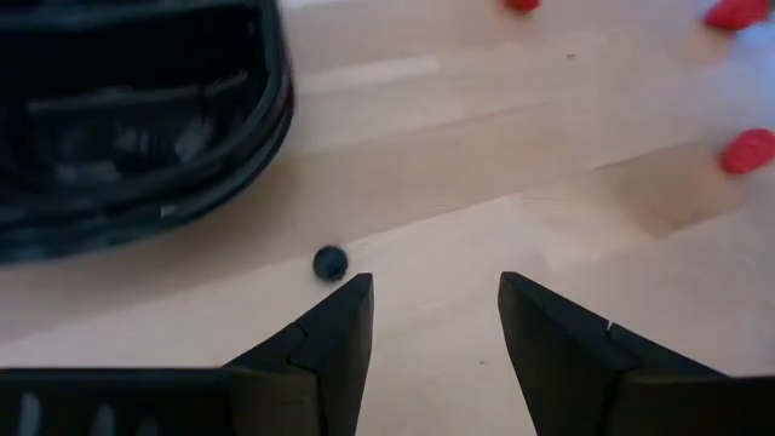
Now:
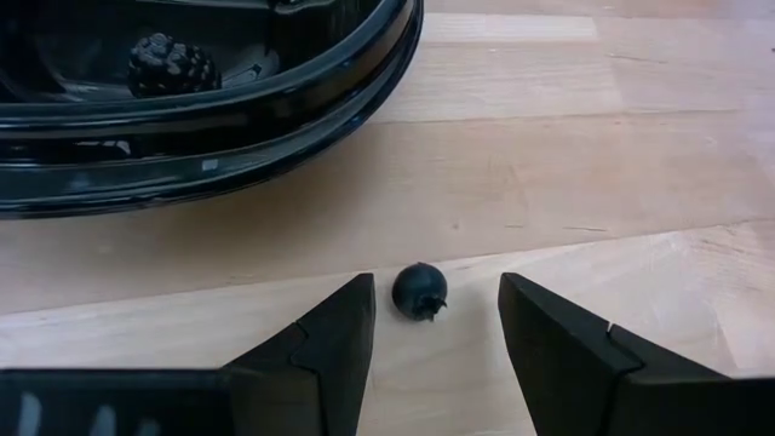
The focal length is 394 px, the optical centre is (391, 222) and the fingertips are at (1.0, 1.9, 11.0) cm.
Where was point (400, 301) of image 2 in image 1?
[319, 271]
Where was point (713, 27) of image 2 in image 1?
[525, 46]
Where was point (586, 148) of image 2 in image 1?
[440, 148]
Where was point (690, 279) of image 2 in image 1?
[520, 224]
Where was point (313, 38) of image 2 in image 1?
[235, 104]
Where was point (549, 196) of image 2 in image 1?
[416, 186]
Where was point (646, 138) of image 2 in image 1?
[482, 134]
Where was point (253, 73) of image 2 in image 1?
[196, 135]
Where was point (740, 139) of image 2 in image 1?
[551, 122]
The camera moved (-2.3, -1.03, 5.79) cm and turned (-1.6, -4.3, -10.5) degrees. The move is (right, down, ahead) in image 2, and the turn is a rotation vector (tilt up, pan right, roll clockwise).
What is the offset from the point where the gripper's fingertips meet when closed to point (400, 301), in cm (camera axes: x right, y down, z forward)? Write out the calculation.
Same point in image 1: (319, 271)
Lens distortion: small
Corrected for the turn = (319, 271) rotated by (1.6, 4.3, 10.5) degrees = (343, 248)
Shift in x = 343 - 400 = -57 px
Pixels from centre = 343 - 391 = -48 px
Depth = (focal length * move right - pixels from centre * move ahead) / shift = (394 * (-2.3) - (-48) * 5.79) / (-57) = (-906.2 - (-277.92)) / (-57) = -628.28 / (-57) = 11.0 cm
Right of the camera = (x - centre x) * depth / focal length = (400 - 391) * 11.0 / 394 = 0.3 cm
Down from the camera = (y - centre y) * depth / focal length = (301 - 222) * 11.0 / 394 = 2.2 cm
Offset = (right, down, depth) - fingertips = (0.3, 2.2, 11.0) - (1.0, 1.9, 11.0) = (-0.7, 0.3, 0.0) cm
Is that point where the fingertips would close? yes
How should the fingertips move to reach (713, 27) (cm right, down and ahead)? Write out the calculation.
Same point in image 1: (525, 46)
Lens distortion: small
Corrected for the turn = (525, 46) rotated by (1.6, 4.3, 10.5) degrees = (593, 58)
Shift in x = 593 - 713 = -120 px
Pixels from centre = 593 - 391 = 202 px
Depth = (focal length * move right - pixels from centre * move ahead) / shift = (394 * (-2.3) - 202 * 5.79) / (-120) = (-906.2 - 1169.58) / (-120) = -2075.78 / (-120) = 17.3 cm
Right of the camera: about 14.4 cm
Down from the camera: about -8.7 cm
Offset = (right, down, depth) - fingertips = (14.4, -8.7, 17.3) - (1.0, 1.9, 11.0) = (13.4, -10.6, 6.3) cm
Is that point where the fingertips would close? no
